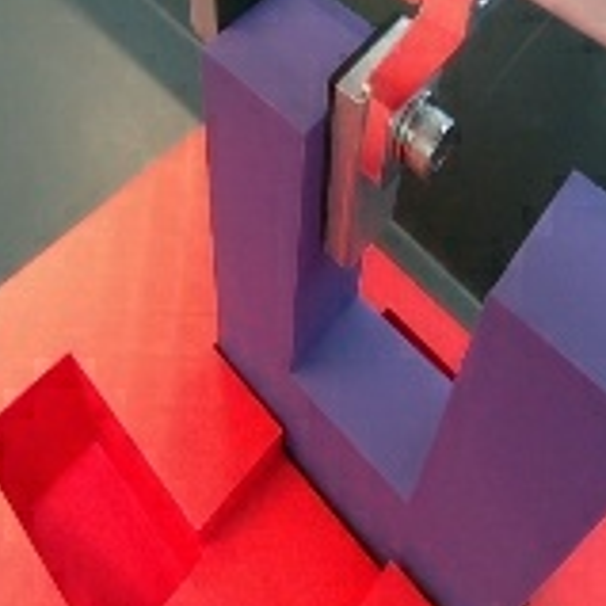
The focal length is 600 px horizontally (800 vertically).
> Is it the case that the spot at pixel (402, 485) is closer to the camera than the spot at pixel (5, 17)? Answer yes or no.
Yes.
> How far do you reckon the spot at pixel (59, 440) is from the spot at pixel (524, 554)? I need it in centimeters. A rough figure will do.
15 cm.
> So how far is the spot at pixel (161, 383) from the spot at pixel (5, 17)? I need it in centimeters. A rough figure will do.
26 cm.
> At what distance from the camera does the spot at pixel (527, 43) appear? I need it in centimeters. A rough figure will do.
24 cm.
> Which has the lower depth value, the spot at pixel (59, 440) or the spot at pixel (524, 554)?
The spot at pixel (524, 554).
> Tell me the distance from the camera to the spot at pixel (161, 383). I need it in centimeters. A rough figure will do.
18 cm.
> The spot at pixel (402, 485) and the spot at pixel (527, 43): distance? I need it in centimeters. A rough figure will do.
15 cm.
